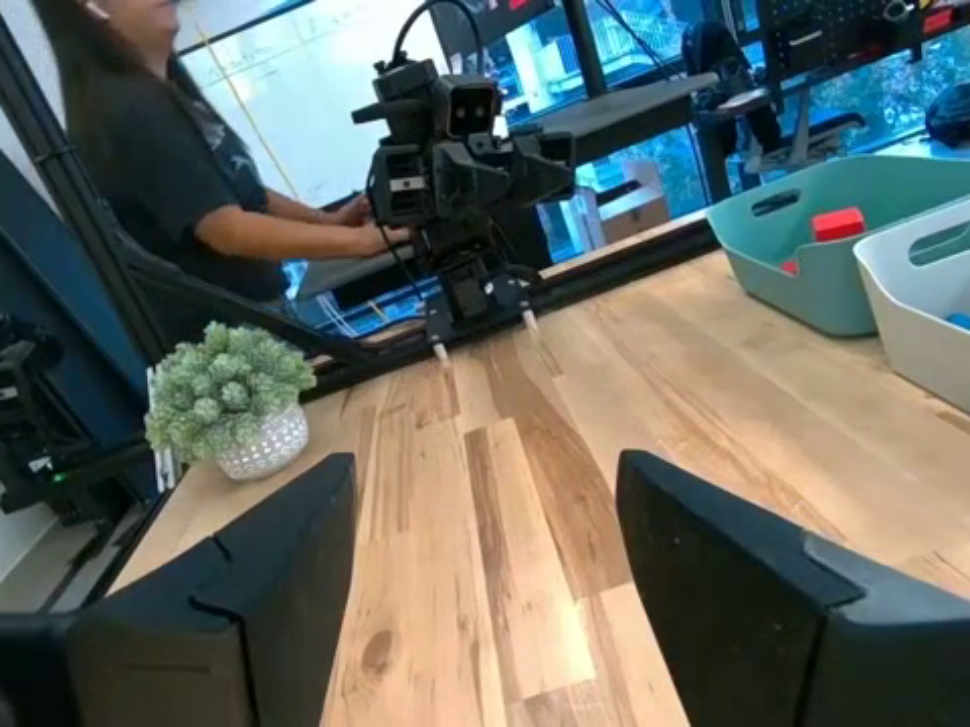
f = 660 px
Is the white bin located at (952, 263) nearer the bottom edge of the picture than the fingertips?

No.

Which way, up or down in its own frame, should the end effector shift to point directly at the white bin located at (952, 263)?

The gripper should go down.

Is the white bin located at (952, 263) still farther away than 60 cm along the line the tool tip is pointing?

No

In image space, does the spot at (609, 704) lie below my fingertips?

Yes.

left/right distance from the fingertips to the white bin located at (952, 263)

Estimate: 315 mm to the right.

